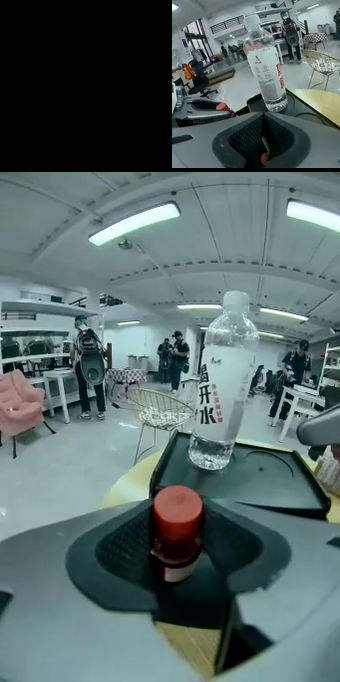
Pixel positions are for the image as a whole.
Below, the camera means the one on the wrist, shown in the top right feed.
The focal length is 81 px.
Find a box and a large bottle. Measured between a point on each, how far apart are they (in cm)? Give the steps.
Box: pixel (308, 109), depth ≈ 17.7 cm
Large bottle: pixel (265, 69), depth ≈ 15.1 cm
Offset across the image ≈ 14.7 cm
Depth offset = 17.7 − 15.1 = 2.6 cm
Total distance = √(offset across the image² + depth offset²) = √(14.7² + 2.6²) = 14.9 cm
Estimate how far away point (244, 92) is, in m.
1.853
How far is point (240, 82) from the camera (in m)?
2.382
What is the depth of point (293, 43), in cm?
206.9
